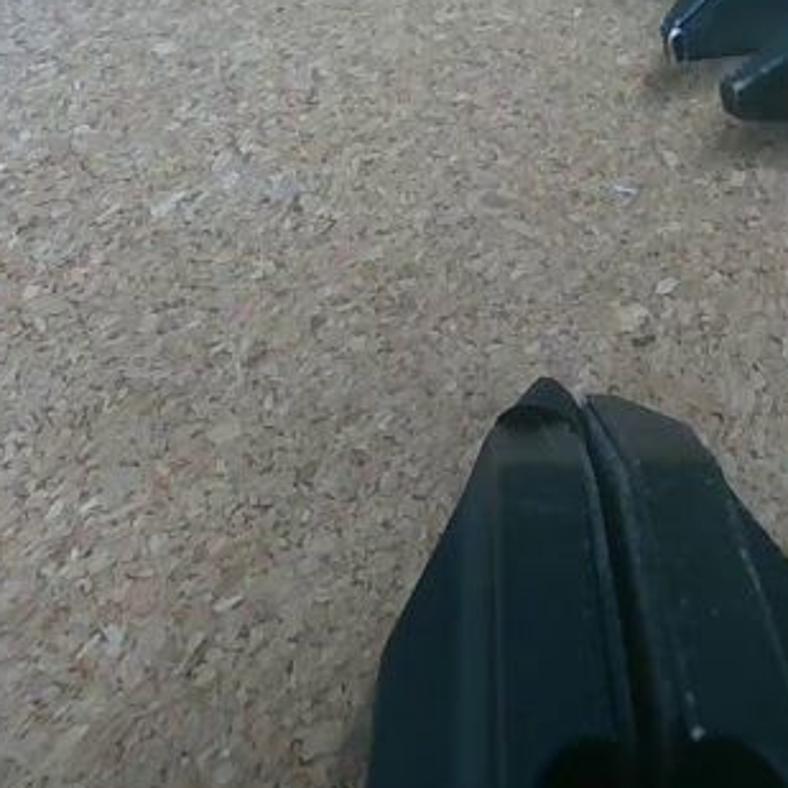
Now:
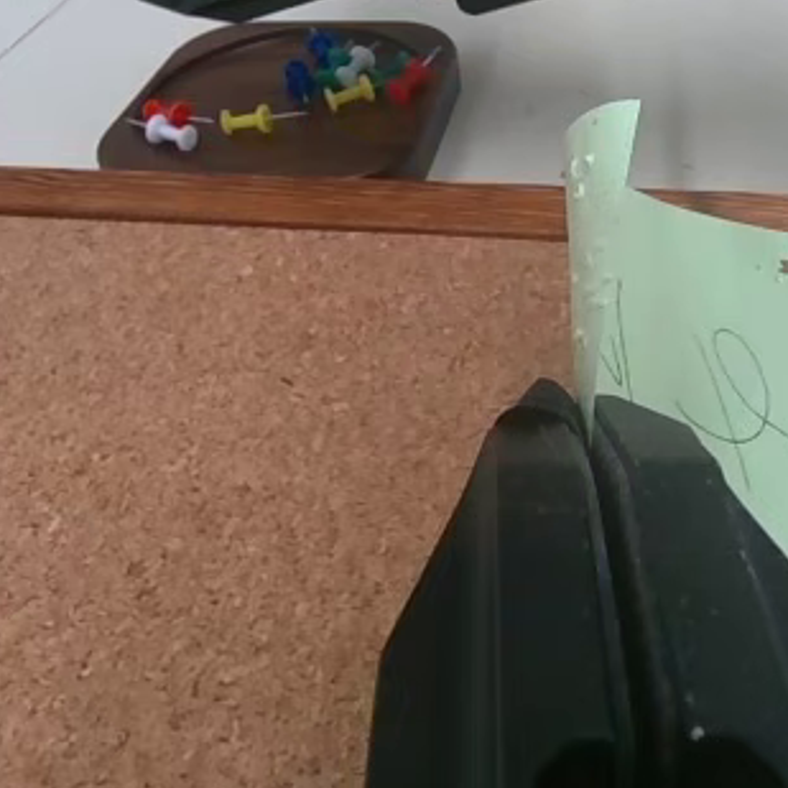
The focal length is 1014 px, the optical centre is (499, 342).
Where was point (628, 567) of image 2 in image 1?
on the gripper
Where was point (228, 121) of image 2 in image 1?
out of view
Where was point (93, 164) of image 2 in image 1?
out of view
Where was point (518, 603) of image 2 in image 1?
on the gripper
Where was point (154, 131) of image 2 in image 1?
out of view
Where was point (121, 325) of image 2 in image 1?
out of view
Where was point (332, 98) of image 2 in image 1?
out of view
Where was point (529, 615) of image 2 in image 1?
on the gripper
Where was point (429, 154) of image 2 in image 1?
out of view
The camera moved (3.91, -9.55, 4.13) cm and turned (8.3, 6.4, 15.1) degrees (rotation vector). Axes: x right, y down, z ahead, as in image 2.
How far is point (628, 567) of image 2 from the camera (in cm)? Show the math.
Same point in image 1: it moves with the camera, so can't triangulate
Estimated depth ~ 6.8 cm
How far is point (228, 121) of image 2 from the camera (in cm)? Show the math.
Same point in image 1: out of view, so can't triangulate
Estimated depth ~ 27.1 cm
